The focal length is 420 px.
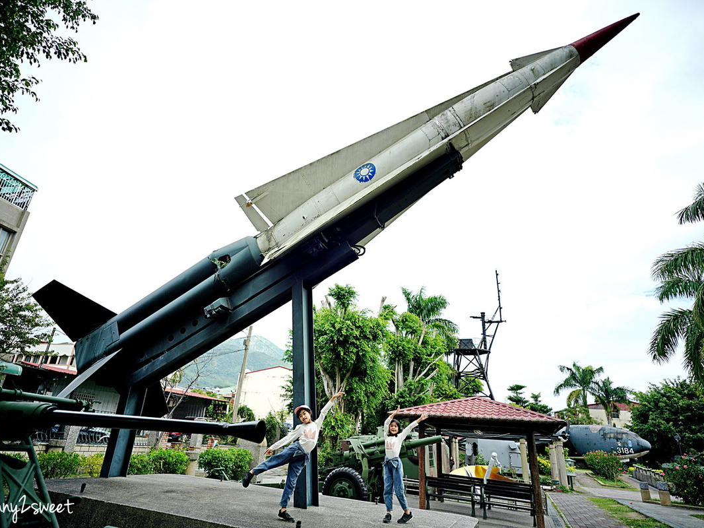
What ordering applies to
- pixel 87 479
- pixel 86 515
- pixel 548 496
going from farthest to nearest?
pixel 548 496 → pixel 87 479 → pixel 86 515

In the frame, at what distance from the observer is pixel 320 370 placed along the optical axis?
655 inches

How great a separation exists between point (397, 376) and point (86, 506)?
18.5 meters

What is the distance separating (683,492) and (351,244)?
1505cm

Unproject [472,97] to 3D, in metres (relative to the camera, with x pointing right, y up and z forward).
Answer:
(1.79, 2.50, 6.31)

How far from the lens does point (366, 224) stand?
590cm

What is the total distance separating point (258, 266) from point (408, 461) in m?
9.78

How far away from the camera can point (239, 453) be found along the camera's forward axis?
13.6 meters

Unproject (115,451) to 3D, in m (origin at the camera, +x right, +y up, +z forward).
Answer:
(-3.99, -3.15, 6.90)

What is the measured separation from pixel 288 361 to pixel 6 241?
509 inches

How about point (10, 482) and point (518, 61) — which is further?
point (518, 61)

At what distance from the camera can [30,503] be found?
2.87 metres

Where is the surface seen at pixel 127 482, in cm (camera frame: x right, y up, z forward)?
(-351, -341, 639)

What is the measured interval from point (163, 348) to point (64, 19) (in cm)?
644

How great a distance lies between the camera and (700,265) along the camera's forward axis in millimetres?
12245

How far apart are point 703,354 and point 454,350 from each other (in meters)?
11.4

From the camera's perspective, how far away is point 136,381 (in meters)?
6.95

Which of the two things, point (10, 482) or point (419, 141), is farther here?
point (419, 141)

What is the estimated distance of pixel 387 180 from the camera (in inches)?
223

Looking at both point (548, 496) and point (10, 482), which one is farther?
point (548, 496)

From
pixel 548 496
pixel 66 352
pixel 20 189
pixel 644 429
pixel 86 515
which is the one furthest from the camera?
pixel 66 352

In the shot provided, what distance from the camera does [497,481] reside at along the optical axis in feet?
31.7

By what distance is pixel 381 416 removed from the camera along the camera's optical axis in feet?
67.9
